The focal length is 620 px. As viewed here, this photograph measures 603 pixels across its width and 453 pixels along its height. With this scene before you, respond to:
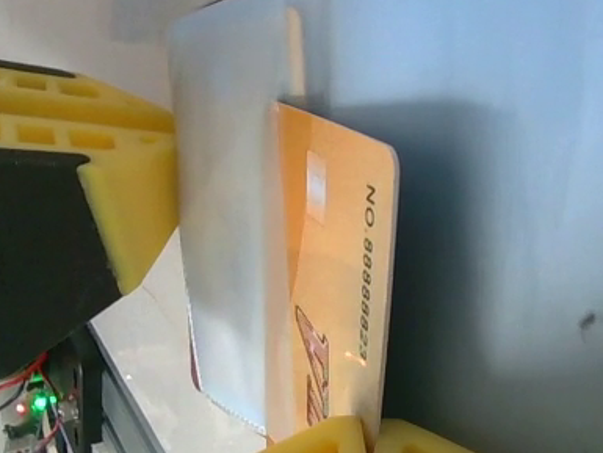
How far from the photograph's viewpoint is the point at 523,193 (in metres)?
0.08

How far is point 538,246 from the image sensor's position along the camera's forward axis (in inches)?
3.13

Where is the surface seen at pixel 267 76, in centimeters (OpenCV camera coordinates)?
(-0.7, -3.1, 12.8)

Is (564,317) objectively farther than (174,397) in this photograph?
No

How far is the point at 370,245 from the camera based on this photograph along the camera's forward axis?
0.09 meters

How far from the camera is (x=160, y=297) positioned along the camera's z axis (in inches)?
8.44

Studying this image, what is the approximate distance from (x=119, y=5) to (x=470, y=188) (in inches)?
6.74

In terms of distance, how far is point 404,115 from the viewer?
100 millimetres

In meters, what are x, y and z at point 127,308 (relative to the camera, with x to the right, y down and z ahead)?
(-0.068, 0.032, 0.252)

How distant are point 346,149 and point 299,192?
0.059 ft

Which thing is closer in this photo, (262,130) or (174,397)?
(262,130)

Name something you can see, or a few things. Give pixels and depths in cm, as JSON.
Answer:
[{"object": "pale pockets", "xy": [541, 168], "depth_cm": 7.8}]

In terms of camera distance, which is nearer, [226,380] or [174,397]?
[226,380]

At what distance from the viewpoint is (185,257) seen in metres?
0.16

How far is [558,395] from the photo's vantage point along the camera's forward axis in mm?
79

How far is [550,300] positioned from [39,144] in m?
0.11

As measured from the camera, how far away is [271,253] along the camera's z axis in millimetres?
123

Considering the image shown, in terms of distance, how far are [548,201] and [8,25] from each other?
0.43m
